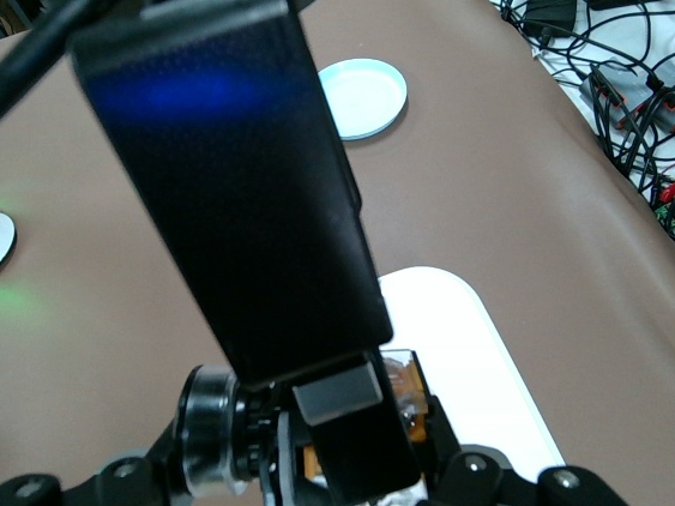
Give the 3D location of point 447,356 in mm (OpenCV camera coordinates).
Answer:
(100, 94, 420)

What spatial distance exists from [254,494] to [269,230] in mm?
530

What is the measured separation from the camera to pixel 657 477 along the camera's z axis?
0.475m

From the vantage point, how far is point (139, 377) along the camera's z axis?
63.3cm

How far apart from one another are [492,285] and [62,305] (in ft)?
2.075

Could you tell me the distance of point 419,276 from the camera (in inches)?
18.25

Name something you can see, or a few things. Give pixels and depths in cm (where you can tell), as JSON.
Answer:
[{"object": "box", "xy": [472, 339], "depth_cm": 42.3}, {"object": "switch", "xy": [399, 392]}]

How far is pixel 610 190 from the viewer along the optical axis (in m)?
0.641

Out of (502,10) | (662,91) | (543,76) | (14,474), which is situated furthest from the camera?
(502,10)

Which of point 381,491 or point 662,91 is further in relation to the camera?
point 662,91

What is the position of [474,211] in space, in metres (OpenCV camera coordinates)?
(0.197, -0.060, 0.664)

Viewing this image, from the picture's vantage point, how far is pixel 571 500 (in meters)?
0.095

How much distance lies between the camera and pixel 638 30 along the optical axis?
78.3 cm

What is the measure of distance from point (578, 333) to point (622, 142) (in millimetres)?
312

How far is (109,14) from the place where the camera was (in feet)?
0.298

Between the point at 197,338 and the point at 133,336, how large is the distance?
9.9cm

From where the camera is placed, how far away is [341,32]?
2.980 feet
